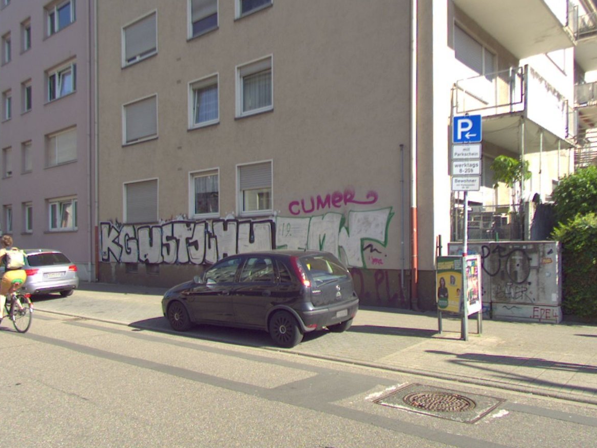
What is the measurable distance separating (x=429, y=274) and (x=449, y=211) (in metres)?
1.50

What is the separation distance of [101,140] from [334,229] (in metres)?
11.1

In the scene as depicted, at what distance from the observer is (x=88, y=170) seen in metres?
19.3

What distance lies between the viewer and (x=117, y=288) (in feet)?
55.8

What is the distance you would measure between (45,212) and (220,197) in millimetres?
11305

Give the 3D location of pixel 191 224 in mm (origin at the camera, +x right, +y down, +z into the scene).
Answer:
(-3326, 27, 15686)

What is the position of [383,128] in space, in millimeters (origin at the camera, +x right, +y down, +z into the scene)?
(1890, -2068, 11628)

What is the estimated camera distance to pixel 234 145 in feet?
47.8

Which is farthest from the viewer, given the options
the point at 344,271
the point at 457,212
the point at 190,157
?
the point at 190,157

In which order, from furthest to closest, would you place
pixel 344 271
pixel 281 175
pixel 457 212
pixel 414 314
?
1. pixel 281 175
2. pixel 457 212
3. pixel 414 314
4. pixel 344 271

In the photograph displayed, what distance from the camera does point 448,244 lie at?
11.2m

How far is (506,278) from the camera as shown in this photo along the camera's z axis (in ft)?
31.6

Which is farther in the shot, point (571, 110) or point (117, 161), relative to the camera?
point (117, 161)

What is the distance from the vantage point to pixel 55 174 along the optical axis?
21241 millimetres

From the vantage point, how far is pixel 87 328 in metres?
9.62

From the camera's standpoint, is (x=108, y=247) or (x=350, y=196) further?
(x=108, y=247)

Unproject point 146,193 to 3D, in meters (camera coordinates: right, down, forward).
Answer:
(-5.24, -1.00, 17.35)

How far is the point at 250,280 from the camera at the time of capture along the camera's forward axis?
8.05 meters

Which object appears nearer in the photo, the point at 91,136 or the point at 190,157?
the point at 190,157

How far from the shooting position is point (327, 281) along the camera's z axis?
768 centimetres

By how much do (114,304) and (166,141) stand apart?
5.87 meters

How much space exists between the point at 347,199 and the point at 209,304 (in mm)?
4798

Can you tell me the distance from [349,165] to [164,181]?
714cm
